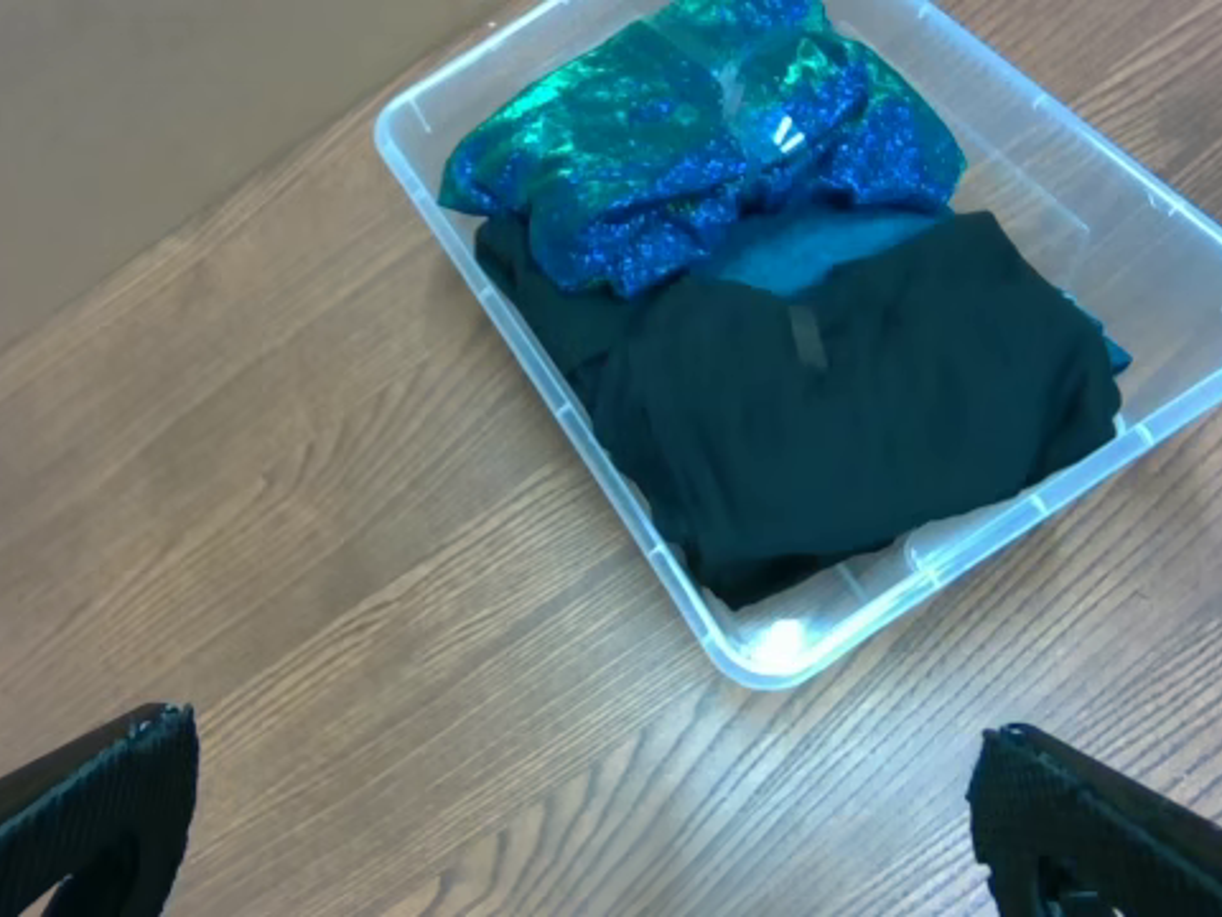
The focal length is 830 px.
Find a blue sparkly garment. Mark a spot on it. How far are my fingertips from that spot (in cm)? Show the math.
Where the fingertips would meet: at (583, 753), depth ~ 9.5 cm
Blue sparkly garment: at (731, 113), depth ~ 40.3 cm
Ahead = object depth - fingertip depth = 40.3 - 9.5 = 30.8 cm
Right of the fingertips ~ 7.0 cm
Down from the fingertips ~ -20.4 cm
Total distance = sqrt(ahead**2 + right**2 + down**2) = sqrt(30.8**2 + 7.0**2 + (-20.4)**2) = 37.6 cm
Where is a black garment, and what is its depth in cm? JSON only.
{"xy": [851, 408], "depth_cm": 34.9}
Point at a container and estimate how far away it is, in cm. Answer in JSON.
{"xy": [1195, 304], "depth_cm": 36.1}
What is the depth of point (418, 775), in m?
0.47
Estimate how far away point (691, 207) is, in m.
0.40
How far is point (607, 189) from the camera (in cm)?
38.8
